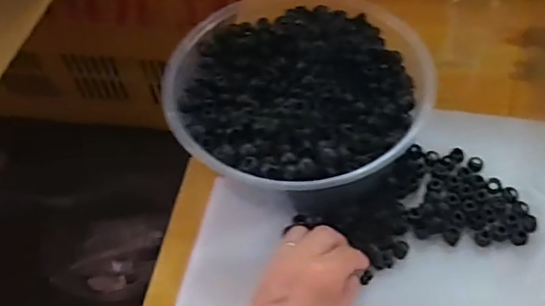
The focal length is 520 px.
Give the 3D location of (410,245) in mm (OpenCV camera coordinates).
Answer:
(128, 86, 481)

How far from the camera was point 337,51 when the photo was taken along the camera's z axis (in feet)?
1.735

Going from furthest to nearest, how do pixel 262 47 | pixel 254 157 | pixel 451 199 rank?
1. pixel 262 47
2. pixel 451 199
3. pixel 254 157

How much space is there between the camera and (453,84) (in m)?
0.633

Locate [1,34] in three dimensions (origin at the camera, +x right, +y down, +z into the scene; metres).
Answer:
(-0.323, -0.144, 0.655)

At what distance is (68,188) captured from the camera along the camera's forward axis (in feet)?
5.012

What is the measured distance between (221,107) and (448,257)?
260mm

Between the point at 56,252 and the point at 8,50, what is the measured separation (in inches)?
23.84

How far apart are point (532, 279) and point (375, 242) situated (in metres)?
0.140

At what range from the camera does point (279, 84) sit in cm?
53.8

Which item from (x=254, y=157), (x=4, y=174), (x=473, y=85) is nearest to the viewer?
(x=254, y=157)

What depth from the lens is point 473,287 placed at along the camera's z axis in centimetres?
45.3

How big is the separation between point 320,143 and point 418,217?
12.8 cm

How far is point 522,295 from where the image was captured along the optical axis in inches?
17.40

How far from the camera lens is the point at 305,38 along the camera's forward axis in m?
0.542

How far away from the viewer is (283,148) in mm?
452

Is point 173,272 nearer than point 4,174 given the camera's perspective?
Yes

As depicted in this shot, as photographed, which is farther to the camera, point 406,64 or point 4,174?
point 4,174

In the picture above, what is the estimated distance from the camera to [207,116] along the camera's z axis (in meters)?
0.495

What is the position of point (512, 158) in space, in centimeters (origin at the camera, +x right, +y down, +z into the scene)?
(24.5, 0.5, 51.7)

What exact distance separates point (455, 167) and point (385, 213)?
0.302 feet

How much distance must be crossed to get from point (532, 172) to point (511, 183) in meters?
0.028

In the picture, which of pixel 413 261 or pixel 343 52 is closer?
pixel 413 261
